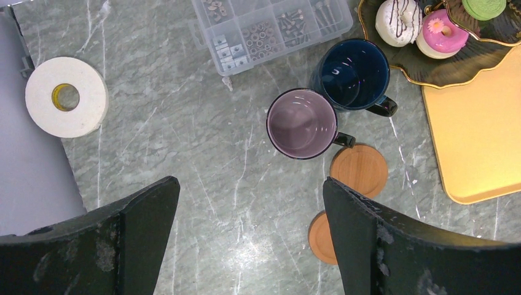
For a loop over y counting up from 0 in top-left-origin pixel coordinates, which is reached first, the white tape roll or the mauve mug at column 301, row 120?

the white tape roll

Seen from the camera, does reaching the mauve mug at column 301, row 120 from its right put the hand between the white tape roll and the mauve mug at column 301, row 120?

no

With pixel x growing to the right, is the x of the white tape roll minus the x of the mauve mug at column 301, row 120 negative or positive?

negative

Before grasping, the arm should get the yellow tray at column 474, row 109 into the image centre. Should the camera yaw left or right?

right

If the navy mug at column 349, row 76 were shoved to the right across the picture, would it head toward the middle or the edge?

the edge

